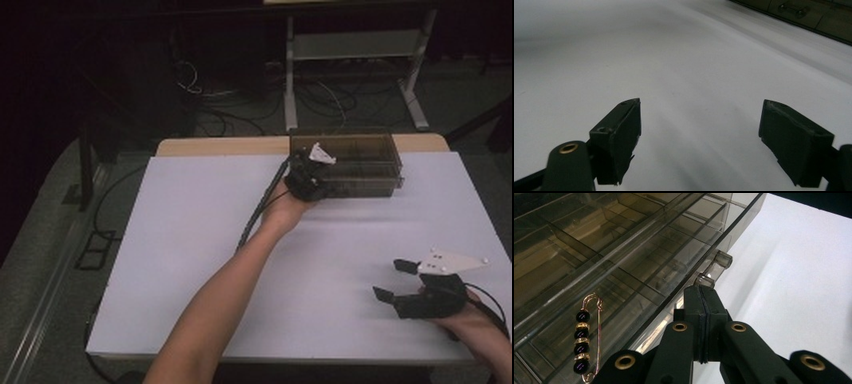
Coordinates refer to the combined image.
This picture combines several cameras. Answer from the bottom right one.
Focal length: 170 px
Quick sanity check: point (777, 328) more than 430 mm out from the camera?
no
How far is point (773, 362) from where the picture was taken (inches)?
Close to 2.1 in.
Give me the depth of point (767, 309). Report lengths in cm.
I'd estimate 19.8 cm.
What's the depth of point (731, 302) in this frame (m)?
I'd say 0.202 m.
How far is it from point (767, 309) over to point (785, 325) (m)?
About 0.024 m, straight-line.
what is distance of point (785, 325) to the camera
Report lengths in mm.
Point (785, 325) sits about 187 mm away.
